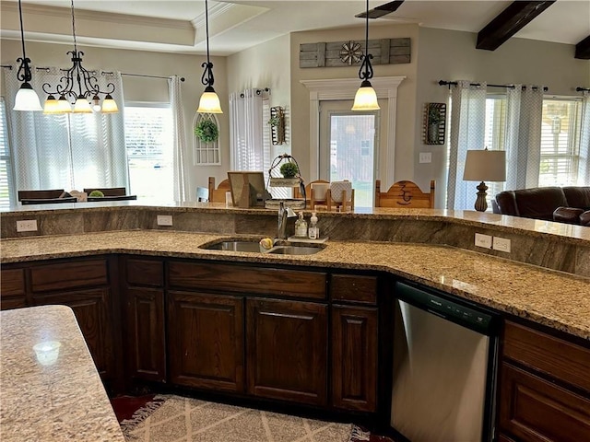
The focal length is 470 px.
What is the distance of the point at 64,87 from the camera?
19.7 ft

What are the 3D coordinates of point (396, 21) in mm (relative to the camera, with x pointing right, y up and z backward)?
(1115, 2185, -5199)

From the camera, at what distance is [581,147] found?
678 cm

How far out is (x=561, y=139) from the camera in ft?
21.9

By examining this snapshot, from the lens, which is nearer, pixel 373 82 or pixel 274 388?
pixel 274 388

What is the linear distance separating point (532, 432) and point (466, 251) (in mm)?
1108

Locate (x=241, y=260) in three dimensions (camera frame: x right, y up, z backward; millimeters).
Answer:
(-281, -208, -2520)

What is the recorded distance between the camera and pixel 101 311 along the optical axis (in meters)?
2.74

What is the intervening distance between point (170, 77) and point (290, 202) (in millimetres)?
4416

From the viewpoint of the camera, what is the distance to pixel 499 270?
222 cm

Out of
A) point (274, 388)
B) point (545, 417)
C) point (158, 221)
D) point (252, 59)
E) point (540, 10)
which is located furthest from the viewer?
point (252, 59)

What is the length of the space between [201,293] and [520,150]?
5.23 m

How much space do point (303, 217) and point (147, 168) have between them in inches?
169

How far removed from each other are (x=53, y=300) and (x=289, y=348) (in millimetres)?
1324

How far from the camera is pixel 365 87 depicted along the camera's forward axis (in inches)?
128

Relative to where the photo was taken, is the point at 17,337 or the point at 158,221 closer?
the point at 17,337

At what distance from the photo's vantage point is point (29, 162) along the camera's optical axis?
19.2ft

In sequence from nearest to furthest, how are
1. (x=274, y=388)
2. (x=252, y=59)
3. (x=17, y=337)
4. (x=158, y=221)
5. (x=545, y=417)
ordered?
(x=17, y=337) < (x=545, y=417) < (x=274, y=388) < (x=158, y=221) < (x=252, y=59)

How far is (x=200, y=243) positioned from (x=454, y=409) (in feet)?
5.50

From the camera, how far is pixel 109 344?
109 inches

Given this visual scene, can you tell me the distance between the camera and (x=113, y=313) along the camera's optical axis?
2.78 m

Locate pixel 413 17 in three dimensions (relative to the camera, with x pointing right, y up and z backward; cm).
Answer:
(128, 221, -514)

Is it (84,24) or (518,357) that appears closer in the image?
(518,357)
